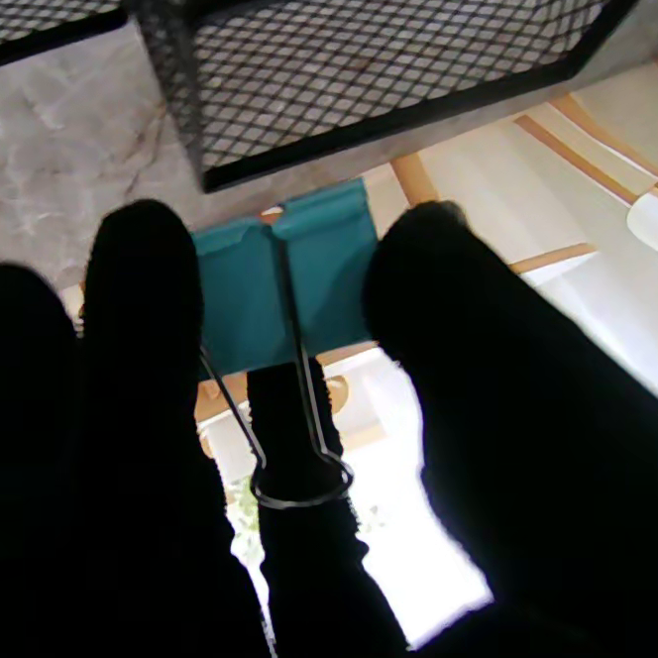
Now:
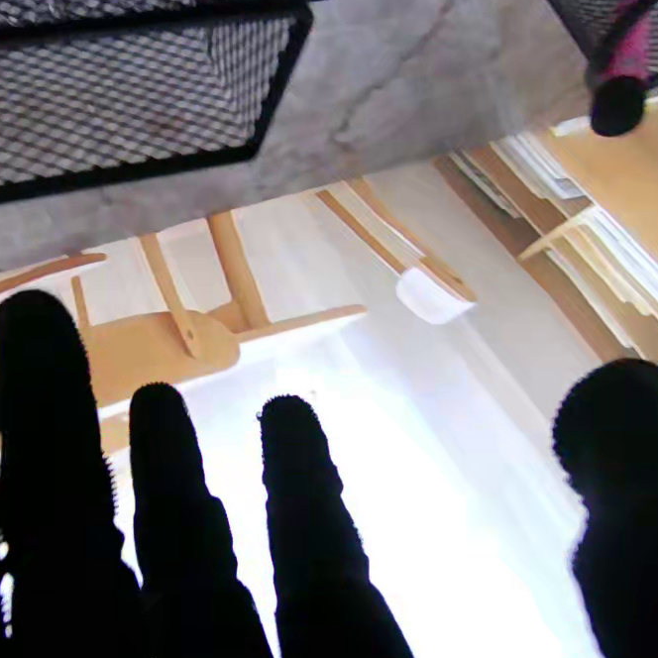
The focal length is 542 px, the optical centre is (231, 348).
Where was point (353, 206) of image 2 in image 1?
[561, 130]
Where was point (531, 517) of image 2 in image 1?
out of view
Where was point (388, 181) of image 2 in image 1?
[602, 96]
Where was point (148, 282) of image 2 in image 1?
hidden
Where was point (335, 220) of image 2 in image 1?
[541, 149]
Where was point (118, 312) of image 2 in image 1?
hidden
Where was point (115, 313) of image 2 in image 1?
hidden
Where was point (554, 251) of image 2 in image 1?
out of view
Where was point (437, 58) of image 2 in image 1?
out of view
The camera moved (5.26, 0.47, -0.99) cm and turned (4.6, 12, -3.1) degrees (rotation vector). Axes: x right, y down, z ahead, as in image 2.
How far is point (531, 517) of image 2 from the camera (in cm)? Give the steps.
Same point in image 1: out of view, so can't triangulate
Estimated depth ~ 29.9 cm
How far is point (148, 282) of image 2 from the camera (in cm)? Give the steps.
Same point in image 1: hidden, so can't triangulate
Estimated depth ~ 36.6 cm
